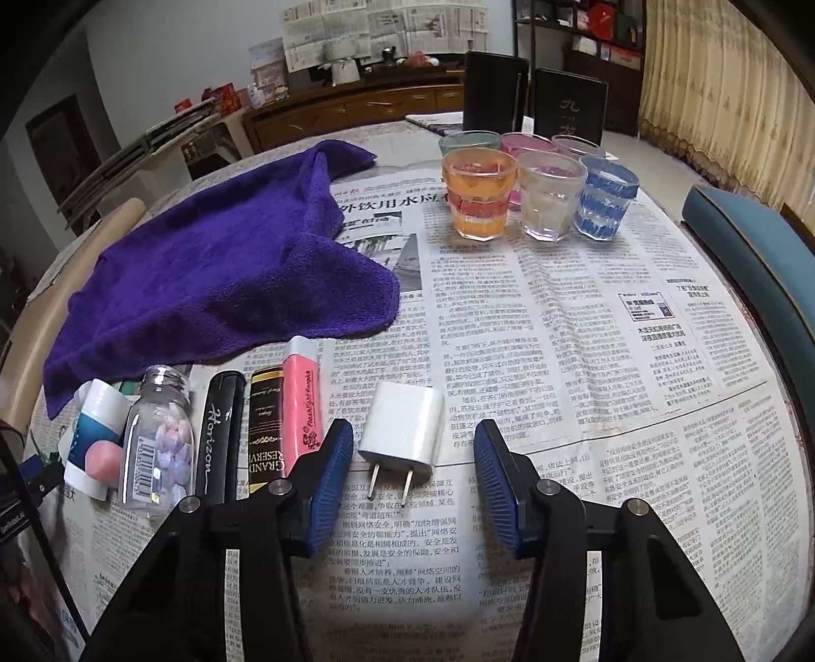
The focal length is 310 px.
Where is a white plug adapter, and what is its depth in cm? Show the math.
Pixel: (406, 414)
Edges: (362, 436), (434, 450)
Apparent size = sqrt((434 - 362)^2 + (450 - 436)^2) = 73 px
Real size: about 2.5 cm
Distance from the camera = focal length * real size / apparent size = 310 * 2.5 / 73 = 10.6 cm
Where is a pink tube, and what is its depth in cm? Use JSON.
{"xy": [301, 368], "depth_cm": 13.8}
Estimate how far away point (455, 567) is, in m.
0.10
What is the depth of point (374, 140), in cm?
36.3
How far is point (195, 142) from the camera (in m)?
1.35
